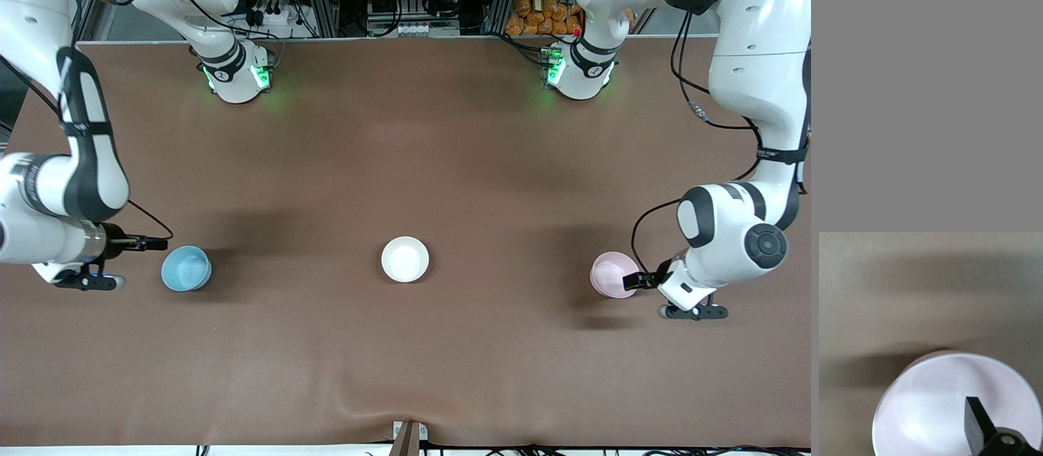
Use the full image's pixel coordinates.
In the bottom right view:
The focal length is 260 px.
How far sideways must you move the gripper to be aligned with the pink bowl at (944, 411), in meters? 0.042 meters to the right.
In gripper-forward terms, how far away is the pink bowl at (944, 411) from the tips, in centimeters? 5.2 centimeters.
